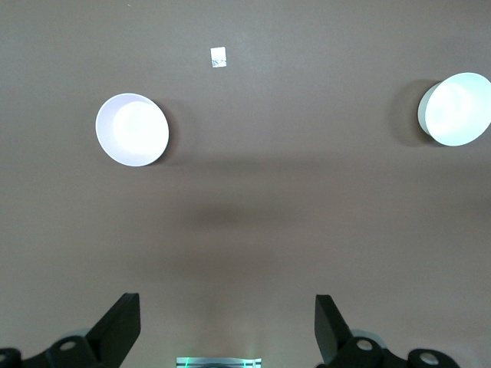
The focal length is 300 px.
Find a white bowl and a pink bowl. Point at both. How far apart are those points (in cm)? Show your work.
White bowl: at (454, 108), depth ≈ 51.1 cm
Pink bowl: at (133, 129), depth ≈ 52.1 cm
Difference across the image ≈ 56.1 cm
Depth difference = 52.1 - 51.1 = 1.0 cm
Straight-line distance = √(difference across the image² + depth difference²) = √(56.1² + 1.0²) = 56.1 cm
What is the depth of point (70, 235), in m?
0.580
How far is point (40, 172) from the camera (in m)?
0.543
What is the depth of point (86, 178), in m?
0.548
